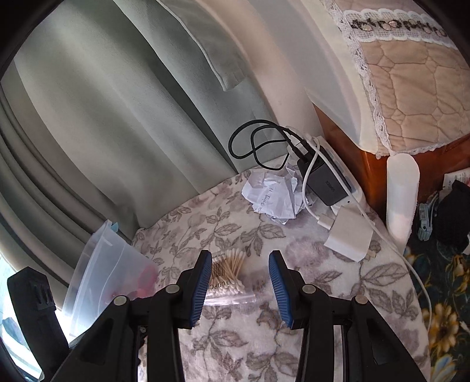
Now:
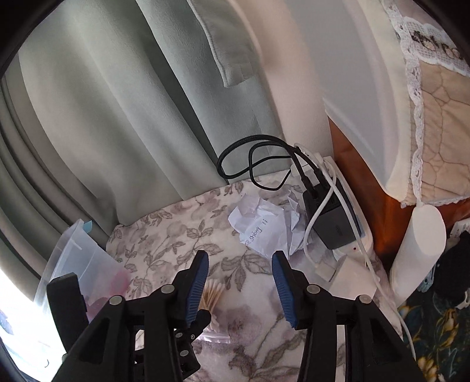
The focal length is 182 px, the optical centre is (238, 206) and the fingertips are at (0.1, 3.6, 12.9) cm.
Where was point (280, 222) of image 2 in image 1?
[282, 187]
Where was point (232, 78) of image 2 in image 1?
[228, 84]
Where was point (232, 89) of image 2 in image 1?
[230, 92]
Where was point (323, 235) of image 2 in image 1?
[319, 193]
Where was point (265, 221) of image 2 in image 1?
[271, 188]
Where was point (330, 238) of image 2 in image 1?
[325, 196]
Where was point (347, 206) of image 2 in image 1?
[333, 166]
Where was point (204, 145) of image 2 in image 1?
[214, 143]
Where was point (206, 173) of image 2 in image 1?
[218, 167]
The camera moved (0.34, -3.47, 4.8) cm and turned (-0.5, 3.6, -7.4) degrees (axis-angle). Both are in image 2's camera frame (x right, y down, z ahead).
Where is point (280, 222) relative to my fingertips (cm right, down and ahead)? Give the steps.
Same point in image 1: (282, 187)
Lens distortion: small
With the camera's turn undone = (282, 187) rotated by (0.5, -3.6, 7.4) degrees = (272, 191)
Parallax in y = 191 - 222 = -31 px
Pixels from centre = 191 - 206 = -15 px
Depth = (focal length · move down - pixels from centre · move ahead) / parallax = (182 · (-3.47) - (-15) · 4.8) / (-31) = (-631.54 - (-72)) / (-31) = -559.54 / (-31) = 18.0 cm
Right of the camera ≈ 4.3 cm
Down from the camera ≈ 1.5 cm
Offset = (right, down, depth) - fingertips = (4.3, 1.5, 18.0) - (0.1, 3.6, 12.9) = (4.2, -2.1, 5.1) cm
Between the fingers? no
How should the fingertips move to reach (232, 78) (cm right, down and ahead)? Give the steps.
Same point in image 1: (228, 84)
Lens distortion: too large to triangulate
Depth by eye ≈ 17.2 cm
Right of the camera ≈ -0.7 cm
Down from the camera ≈ -14.8 cm
Offset = (right, down, depth) - fingertips = (-0.7, -14.8, 17.2) - (0.1, 3.6, 12.9) = (-0.8, -18.4, 4.3) cm
Between the fingers? no
